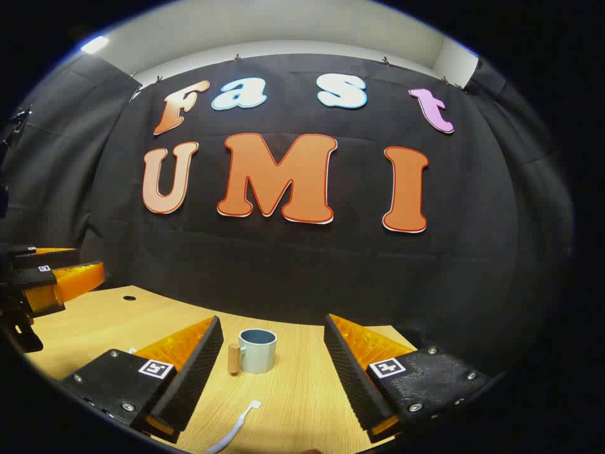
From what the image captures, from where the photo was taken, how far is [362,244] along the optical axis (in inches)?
23.38

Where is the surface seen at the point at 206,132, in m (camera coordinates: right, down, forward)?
(-0.344, -0.413, 0.625)

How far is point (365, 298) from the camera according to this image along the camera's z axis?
60.9 cm

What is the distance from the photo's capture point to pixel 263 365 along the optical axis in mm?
309

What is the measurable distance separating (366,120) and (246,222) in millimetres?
570

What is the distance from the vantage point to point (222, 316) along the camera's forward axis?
60.1cm

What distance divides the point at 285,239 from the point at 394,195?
1.221ft

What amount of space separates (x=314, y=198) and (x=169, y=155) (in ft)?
1.996

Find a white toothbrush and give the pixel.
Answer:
(239, 424)

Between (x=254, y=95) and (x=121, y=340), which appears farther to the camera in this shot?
(x=254, y=95)

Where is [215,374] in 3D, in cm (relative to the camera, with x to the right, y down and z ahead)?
(-15.2, 32.5, 26.5)

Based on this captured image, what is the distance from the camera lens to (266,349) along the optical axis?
317 millimetres

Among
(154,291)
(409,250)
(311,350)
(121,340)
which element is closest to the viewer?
(121,340)

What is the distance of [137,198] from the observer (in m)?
0.681

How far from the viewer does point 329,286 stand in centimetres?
61.6

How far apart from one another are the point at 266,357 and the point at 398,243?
0.504 metres

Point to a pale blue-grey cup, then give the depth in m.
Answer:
(257,350), 0.308 m

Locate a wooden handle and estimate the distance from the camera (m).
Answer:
(234, 358), 0.280 m

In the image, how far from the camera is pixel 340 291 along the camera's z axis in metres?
0.614

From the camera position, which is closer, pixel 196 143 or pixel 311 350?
pixel 311 350
